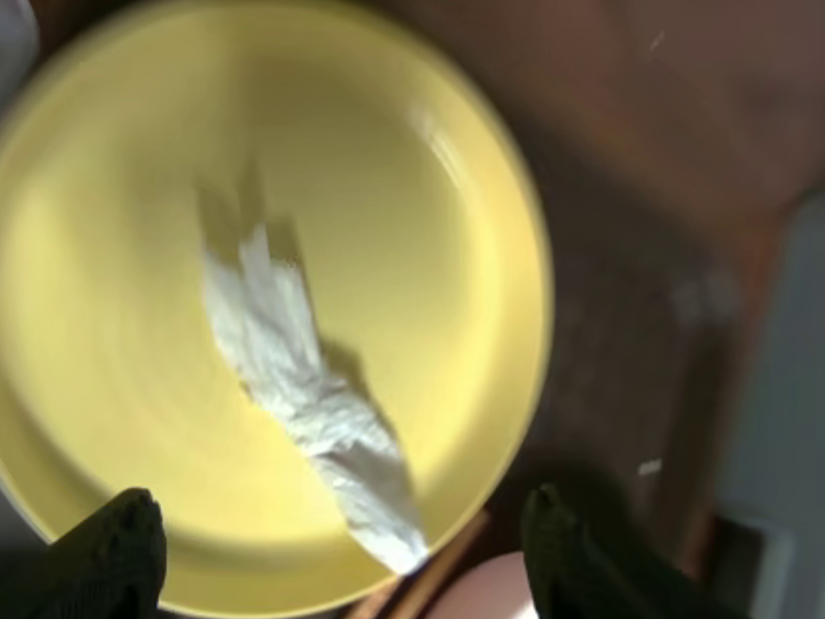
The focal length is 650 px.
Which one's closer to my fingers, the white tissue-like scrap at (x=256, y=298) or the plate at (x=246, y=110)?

The white tissue-like scrap.

